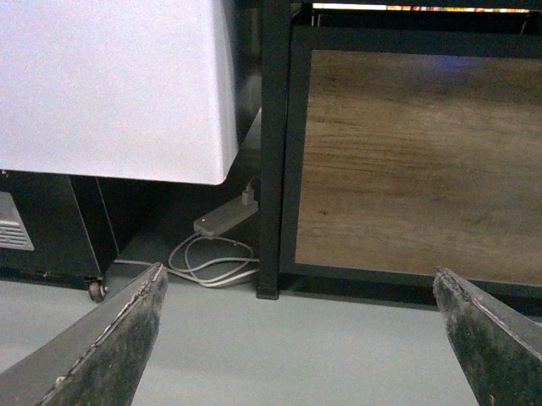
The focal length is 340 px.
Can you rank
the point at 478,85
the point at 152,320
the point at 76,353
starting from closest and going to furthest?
the point at 76,353
the point at 152,320
the point at 478,85

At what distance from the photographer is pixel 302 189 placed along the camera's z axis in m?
0.603

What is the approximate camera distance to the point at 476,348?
0.272ft

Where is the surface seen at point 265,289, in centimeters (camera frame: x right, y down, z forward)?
(-1.1, 18.9, 76.4)

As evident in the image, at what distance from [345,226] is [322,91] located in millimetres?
253

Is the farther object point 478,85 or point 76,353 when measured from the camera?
point 478,85

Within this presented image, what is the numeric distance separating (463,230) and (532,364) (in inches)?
24.22

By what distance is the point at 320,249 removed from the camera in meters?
0.677

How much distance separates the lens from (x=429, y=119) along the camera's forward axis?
513 millimetres

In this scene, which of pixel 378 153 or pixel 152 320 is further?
pixel 378 153

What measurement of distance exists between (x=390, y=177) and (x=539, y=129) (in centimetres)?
22.4

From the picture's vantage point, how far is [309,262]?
2.300ft

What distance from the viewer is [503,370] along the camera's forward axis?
7.5 centimetres

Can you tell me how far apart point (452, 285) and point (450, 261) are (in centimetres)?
63.2

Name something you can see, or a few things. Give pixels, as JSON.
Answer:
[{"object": "white cabinet", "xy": [110, 85]}]

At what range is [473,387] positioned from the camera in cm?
8.4

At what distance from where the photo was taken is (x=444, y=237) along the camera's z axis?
618mm

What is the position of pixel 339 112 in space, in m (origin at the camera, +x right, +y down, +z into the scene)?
(0.107, -0.145, 0.524)
